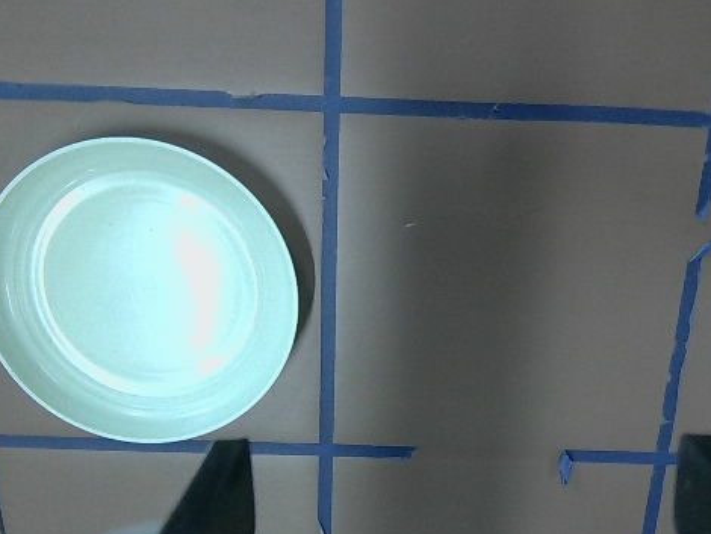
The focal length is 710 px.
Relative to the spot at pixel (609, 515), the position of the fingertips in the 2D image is higher.
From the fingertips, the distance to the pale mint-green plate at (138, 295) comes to 35.3 centimetres.
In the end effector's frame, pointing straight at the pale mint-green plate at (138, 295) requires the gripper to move down.
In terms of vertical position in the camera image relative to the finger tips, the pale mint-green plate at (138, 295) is further up.
